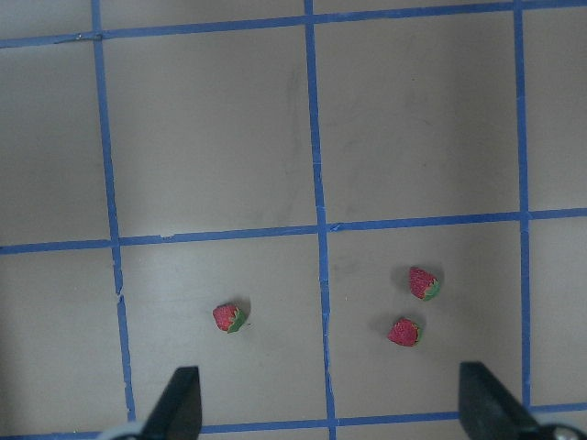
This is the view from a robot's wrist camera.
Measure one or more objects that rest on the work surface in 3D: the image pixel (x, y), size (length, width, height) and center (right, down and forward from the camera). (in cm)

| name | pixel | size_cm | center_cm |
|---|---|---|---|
| red strawberry | [424, 285] | [3.2, 2.9, 3.2] | [14.6, 7.3, 48.7] |
| red strawberry | [228, 317] | [3.3, 2.8, 2.8] | [-7.4, 11.0, 49.3] |

